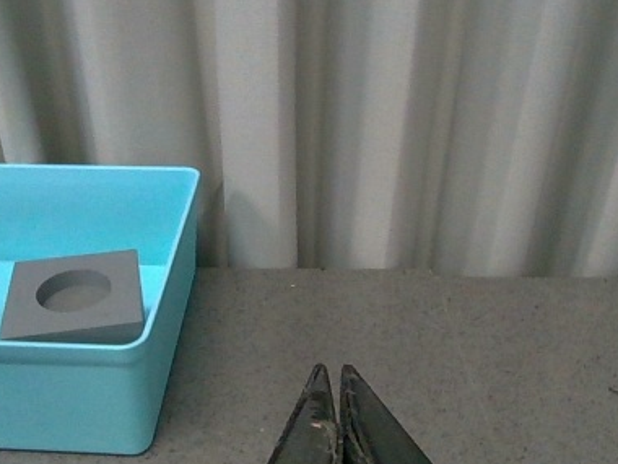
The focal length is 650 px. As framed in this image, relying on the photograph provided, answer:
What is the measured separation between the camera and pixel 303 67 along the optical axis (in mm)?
544

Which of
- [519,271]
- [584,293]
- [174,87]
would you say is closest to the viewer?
[174,87]

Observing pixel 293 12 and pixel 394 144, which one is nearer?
pixel 293 12

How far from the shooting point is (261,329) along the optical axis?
0.53 m

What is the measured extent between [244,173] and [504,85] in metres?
0.23

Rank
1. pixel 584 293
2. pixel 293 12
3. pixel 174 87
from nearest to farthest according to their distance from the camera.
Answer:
pixel 293 12 → pixel 174 87 → pixel 584 293

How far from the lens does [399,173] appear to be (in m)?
0.57

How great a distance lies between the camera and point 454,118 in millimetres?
591

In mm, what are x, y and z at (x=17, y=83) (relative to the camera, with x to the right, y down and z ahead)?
(-248, -126, 532)

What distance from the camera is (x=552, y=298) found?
1.938ft

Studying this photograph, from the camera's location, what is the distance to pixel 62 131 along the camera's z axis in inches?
23.09

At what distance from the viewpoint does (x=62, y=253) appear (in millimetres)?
595

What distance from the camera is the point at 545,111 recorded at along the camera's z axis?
1.828 feet

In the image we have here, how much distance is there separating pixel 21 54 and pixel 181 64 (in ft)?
0.44

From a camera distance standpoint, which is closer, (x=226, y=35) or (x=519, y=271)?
(x=226, y=35)

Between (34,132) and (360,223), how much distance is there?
0.31 m

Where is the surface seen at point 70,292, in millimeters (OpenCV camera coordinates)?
(-170, 43, 451)

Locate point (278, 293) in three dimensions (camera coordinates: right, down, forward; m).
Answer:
(-0.028, 0.055, 0.579)

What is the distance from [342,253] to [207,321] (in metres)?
0.16

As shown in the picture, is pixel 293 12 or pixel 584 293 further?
pixel 584 293

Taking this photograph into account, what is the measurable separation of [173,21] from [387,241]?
27.3cm

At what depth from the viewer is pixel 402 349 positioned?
1.711 feet

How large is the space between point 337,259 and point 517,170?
0.609ft
